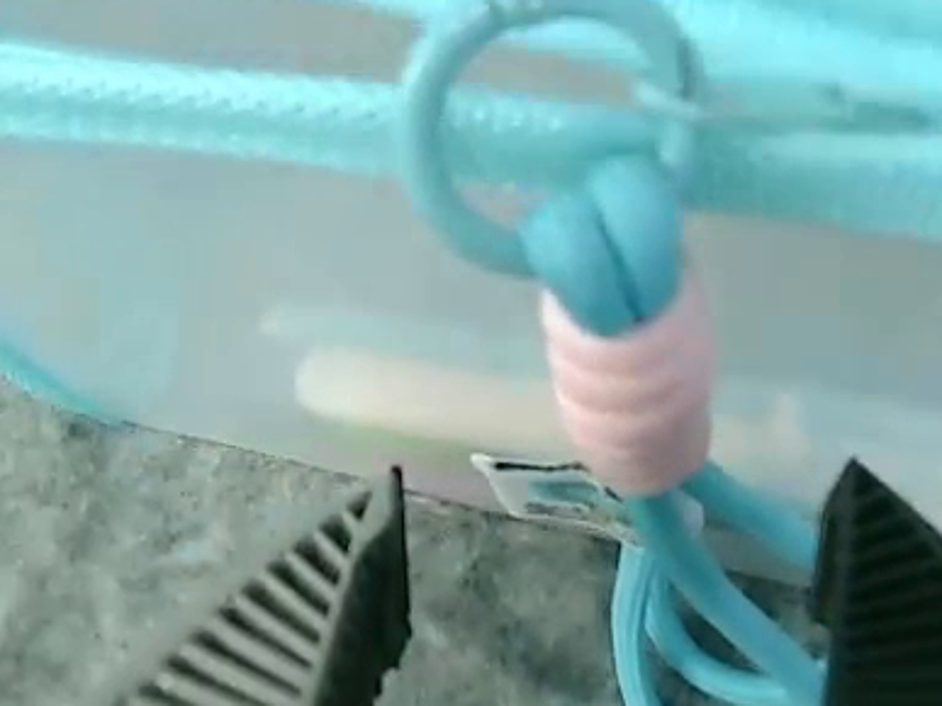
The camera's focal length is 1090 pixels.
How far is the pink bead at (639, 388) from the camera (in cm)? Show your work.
Real size ≈ 1.4 cm
Endpoints: (555, 398), (712, 380)
Size in pixels = √((712 − 555)² + (398 − 380)²) = 158 px
Distance = focal length × real size / size in pixels = 1090 × 1.4 / 158 = 9.7 cm
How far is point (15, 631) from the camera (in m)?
0.199
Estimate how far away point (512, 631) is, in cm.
19.0
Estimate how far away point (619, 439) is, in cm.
10.0
